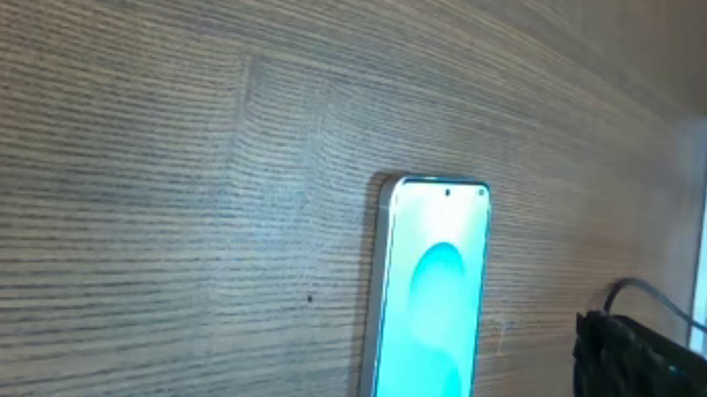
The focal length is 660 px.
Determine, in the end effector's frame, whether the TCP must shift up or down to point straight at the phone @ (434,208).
Down
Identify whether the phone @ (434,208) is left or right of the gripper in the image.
Right
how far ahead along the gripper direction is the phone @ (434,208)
Around 5.9 inches
